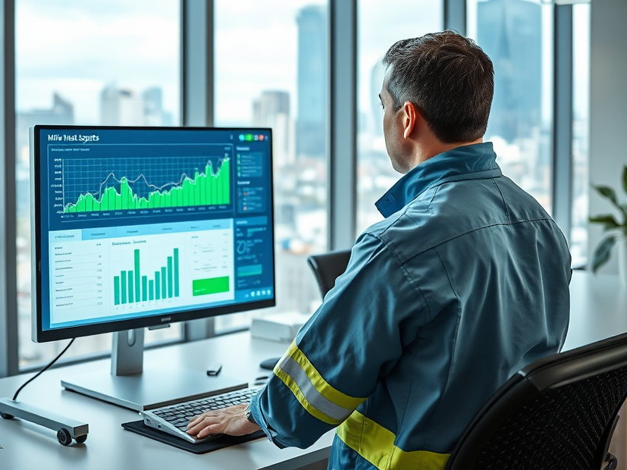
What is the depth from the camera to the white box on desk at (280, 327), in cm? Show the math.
Opposite edges: (252, 320), (301, 326)
Real size across the line of sight: about 15.3 cm
Size in the image = sqrt((301 - 252)^2 + (326 - 320)^2) = 49 px
Focal length: about 830 px
Depth = focal length * real size / size in the image = 830 * 15.3 / 49 = 259.2 cm
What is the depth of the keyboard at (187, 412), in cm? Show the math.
Opposite edges: (140, 415), (262, 389)
Real size across the line of sight: about 26.2 cm
Size in the image = sqrt((262 - 140)^2 + (415 - 389)^2) = 125 px
Depth = focal length * real size / size in the image = 830 * 26.2 / 125 = 174.0 cm
